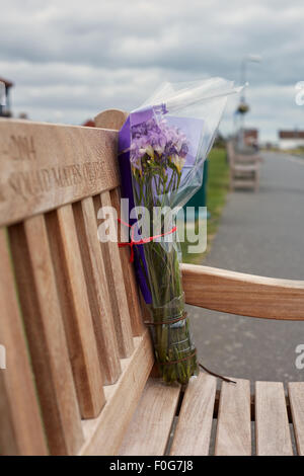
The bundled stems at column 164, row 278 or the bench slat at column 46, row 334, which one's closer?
The bench slat

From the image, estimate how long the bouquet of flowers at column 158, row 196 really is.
48 centimetres

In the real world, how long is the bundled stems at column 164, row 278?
39 centimetres

